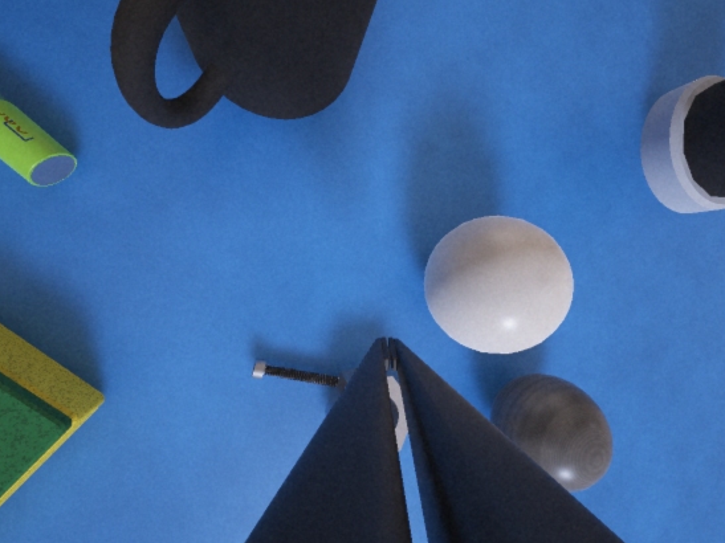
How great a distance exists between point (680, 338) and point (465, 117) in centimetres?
23.1

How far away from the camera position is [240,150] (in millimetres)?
153

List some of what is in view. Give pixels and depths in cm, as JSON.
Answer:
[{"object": "battery", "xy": [1, 125], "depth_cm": 11.7}, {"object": "mug", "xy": [247, 31], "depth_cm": 9.9}, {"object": "bolt", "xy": [293, 374], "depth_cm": 15.6}, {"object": "ball", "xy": [499, 284], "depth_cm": 12.1}]

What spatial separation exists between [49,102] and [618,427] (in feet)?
1.218

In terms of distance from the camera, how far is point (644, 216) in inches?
8.62

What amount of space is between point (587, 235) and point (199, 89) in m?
0.235

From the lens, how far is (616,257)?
8.41 inches

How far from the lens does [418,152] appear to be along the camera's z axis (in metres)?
0.176

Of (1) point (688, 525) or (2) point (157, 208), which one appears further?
(1) point (688, 525)

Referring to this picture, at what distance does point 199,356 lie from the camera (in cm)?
15.1

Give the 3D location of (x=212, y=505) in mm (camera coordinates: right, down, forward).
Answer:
(-74, 115, 154)

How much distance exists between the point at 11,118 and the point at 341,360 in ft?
0.549

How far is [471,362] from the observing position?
7.39 inches

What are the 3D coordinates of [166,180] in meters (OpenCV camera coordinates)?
(-0.091, -0.042, 0.146)

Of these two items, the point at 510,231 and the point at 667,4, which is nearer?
the point at 510,231

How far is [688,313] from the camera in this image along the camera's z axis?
0.761ft

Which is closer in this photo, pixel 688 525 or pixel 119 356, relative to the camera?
pixel 119 356

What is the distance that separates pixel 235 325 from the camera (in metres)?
0.155
